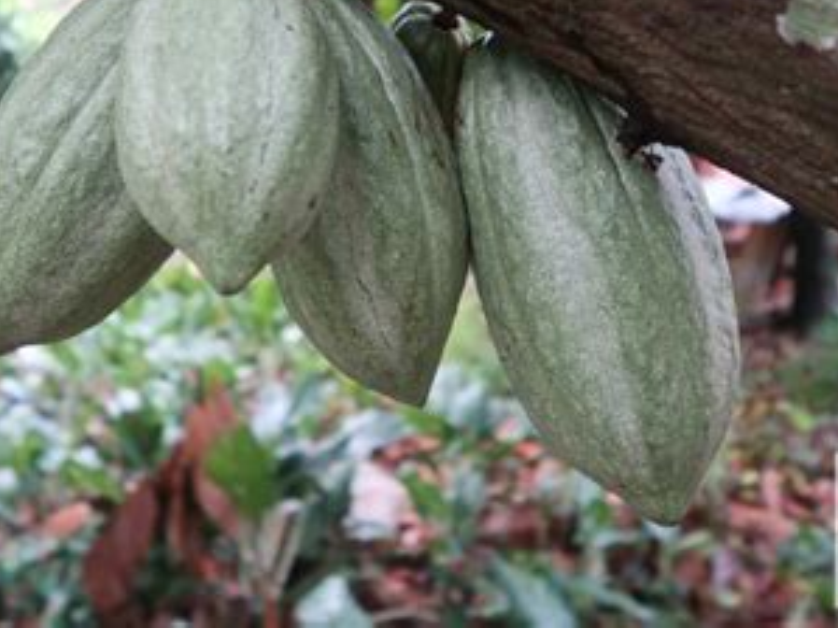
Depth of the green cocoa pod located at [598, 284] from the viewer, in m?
It's 0.730 meters away.
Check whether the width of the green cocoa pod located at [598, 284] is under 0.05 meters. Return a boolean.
False
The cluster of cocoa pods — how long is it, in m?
around 0.254 meters
